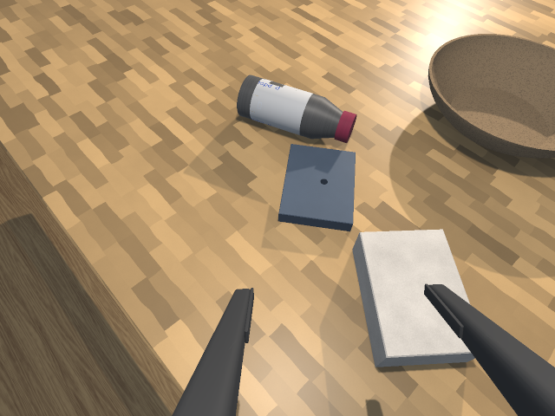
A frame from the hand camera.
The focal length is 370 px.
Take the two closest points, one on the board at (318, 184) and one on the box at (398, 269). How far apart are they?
About 0.7 inches
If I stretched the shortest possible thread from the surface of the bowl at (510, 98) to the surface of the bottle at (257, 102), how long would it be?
About 3.3 inches
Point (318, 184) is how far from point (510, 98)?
About 11.0 inches
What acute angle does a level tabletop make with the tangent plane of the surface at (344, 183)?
About 0°
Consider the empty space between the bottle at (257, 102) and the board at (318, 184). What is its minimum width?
About 0.4 inches
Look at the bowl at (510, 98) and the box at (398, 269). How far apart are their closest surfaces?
About 4.4 inches
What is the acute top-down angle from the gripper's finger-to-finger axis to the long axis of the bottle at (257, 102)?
About 24°
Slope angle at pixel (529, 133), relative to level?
About 0°
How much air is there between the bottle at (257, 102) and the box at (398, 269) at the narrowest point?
About 4.4 inches
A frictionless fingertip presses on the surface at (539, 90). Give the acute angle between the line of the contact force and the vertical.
About 40°
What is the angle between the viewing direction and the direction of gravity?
About 34°
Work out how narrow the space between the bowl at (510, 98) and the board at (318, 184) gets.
About 3.9 inches
